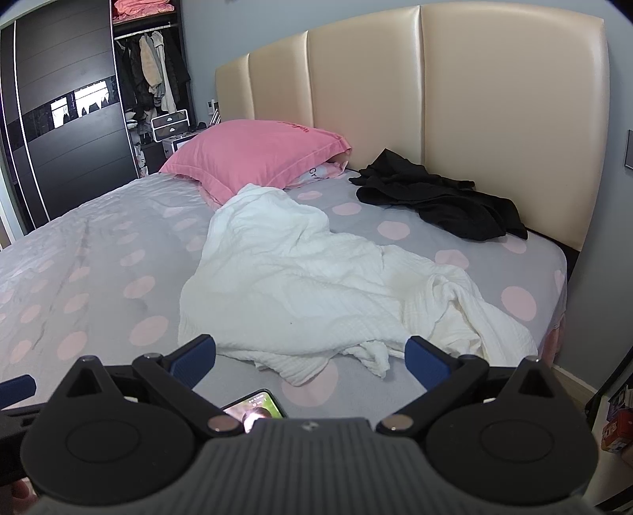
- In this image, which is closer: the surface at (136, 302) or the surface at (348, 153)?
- the surface at (136, 302)
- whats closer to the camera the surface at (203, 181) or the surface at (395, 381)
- the surface at (395, 381)
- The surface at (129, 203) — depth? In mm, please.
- 1047 millimetres
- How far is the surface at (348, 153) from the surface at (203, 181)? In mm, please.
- 500 millimetres
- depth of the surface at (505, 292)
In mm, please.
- 407 millimetres
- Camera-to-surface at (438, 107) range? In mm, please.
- 617 millimetres
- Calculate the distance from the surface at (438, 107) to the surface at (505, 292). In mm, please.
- 487 millimetres
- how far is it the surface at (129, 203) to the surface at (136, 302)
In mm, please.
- 780 millimetres
